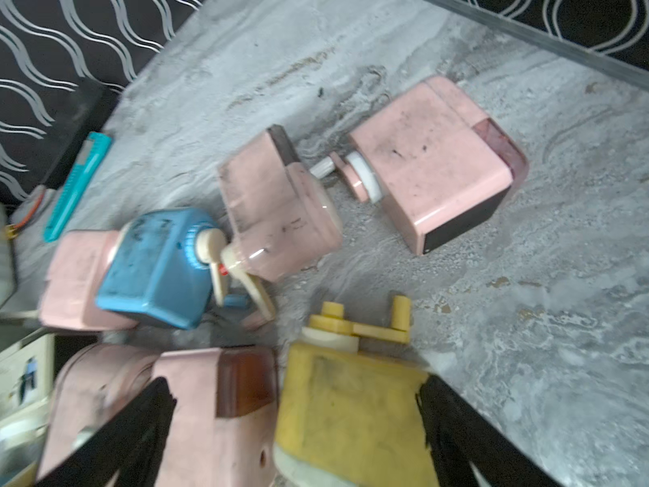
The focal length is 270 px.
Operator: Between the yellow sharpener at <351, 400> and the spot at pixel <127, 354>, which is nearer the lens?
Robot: the yellow sharpener at <351, 400>
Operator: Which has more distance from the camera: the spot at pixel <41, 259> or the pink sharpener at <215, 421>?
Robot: the spot at pixel <41, 259>
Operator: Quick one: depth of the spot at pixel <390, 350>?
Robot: 7.1 in
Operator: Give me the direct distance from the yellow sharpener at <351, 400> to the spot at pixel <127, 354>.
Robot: 6.4 in
